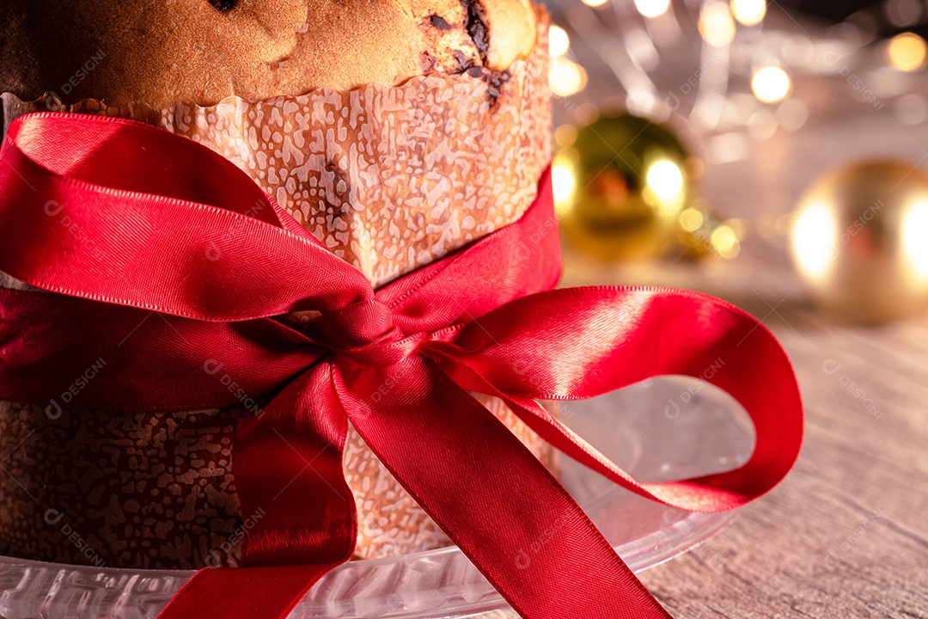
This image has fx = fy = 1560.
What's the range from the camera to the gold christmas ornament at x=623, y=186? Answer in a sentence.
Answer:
The estimated depth of the gold christmas ornament at x=623, y=186 from the camera is 63.8 cm.
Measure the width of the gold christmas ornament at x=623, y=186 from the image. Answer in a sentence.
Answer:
The width of the gold christmas ornament at x=623, y=186 is 6.0 cm.
